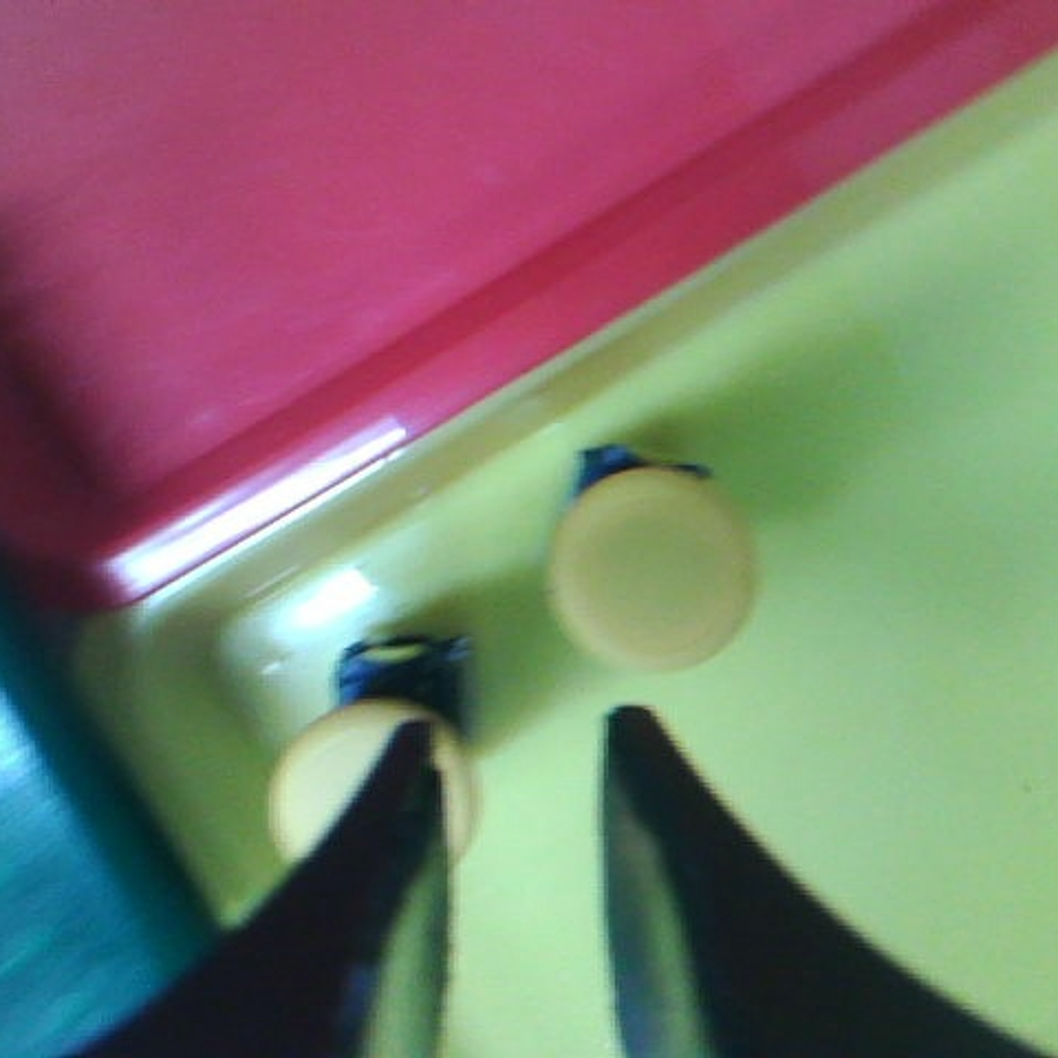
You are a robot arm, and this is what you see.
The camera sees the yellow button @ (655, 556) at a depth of 0.198 m.
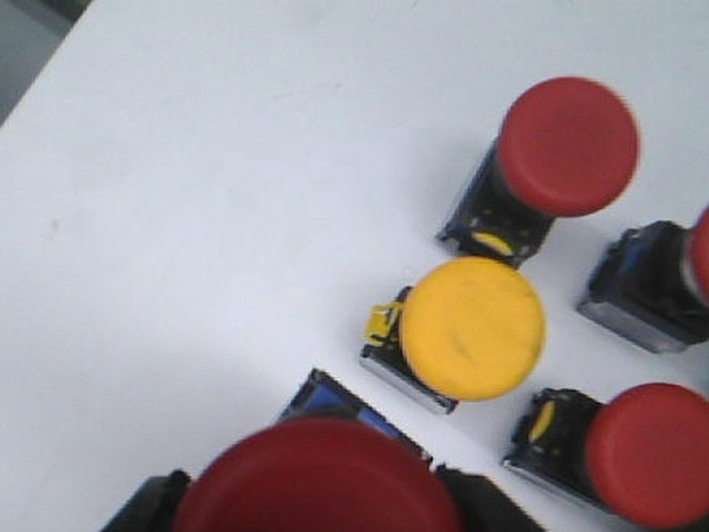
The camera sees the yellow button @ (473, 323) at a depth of 0.203 m.
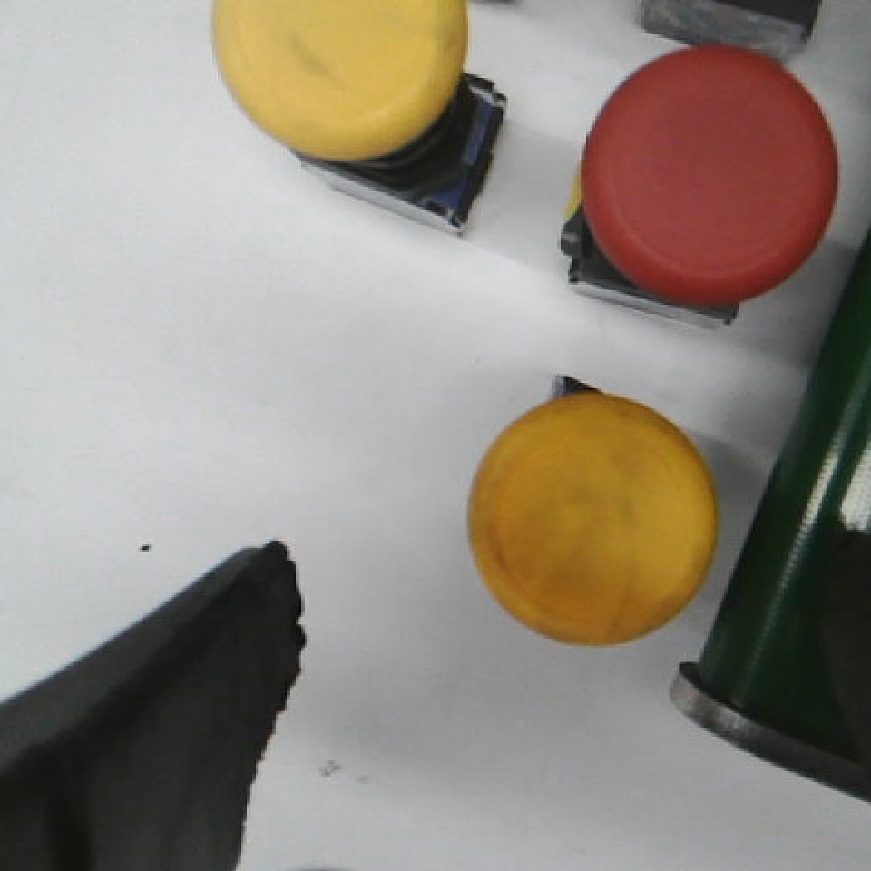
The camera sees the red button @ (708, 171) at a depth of 0.132 m.
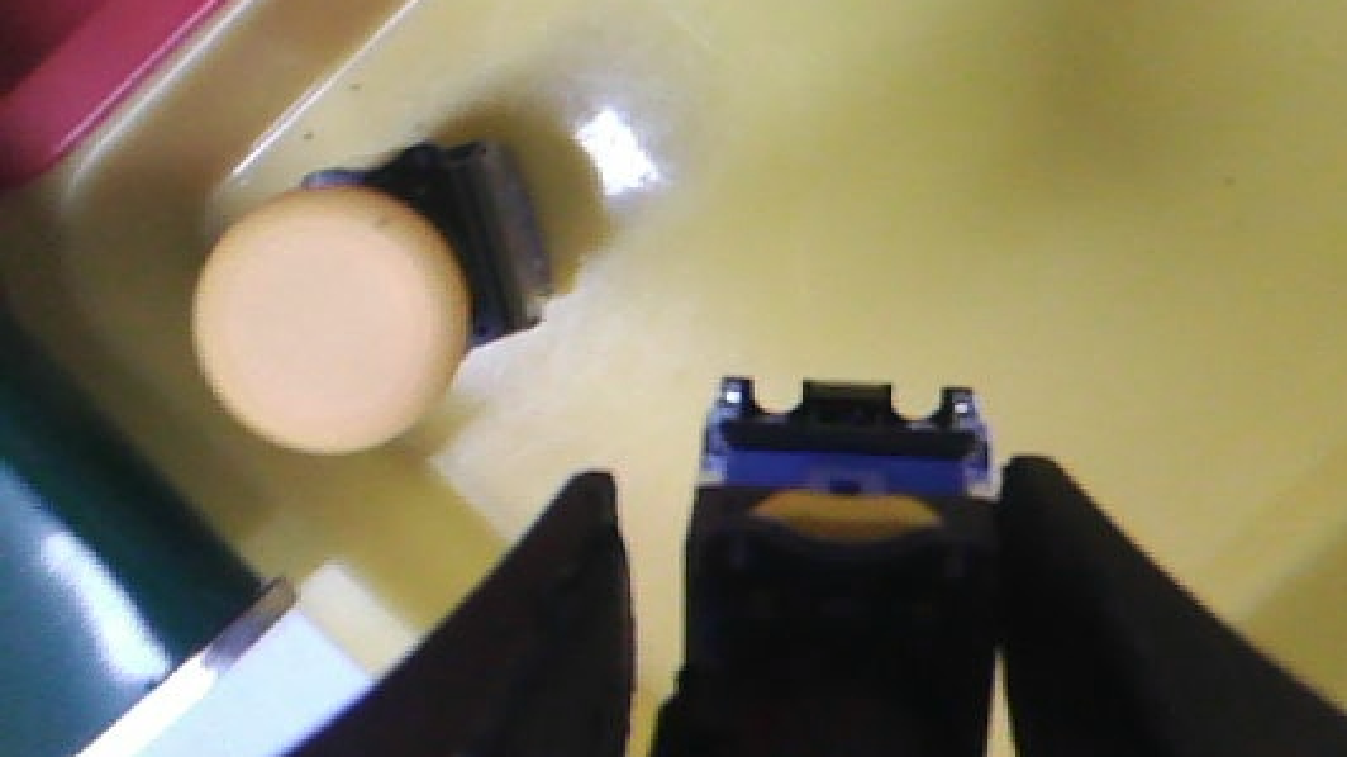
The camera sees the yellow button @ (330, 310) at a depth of 0.181 m.
